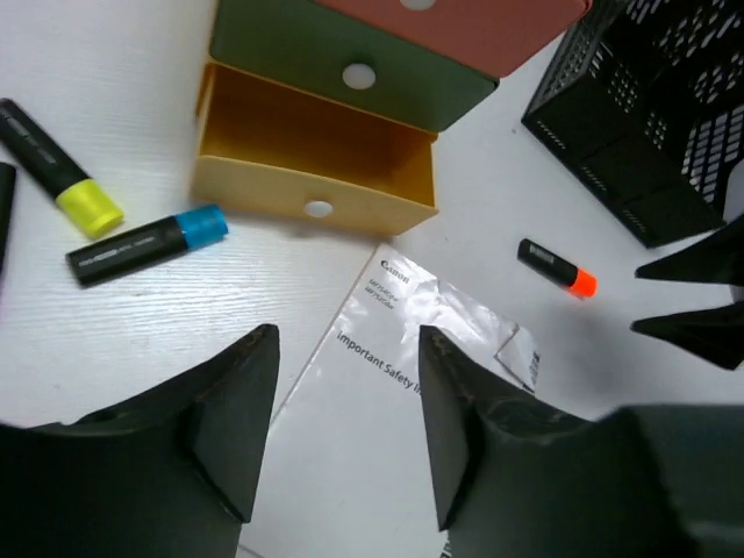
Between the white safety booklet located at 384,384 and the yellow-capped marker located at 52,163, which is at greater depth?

the white safety booklet

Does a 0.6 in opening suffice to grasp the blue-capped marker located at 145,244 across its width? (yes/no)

no

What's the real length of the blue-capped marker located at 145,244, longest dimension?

4.1 in

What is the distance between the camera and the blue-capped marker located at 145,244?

12.2 in

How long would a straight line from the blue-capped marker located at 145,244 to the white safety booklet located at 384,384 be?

8.2 in

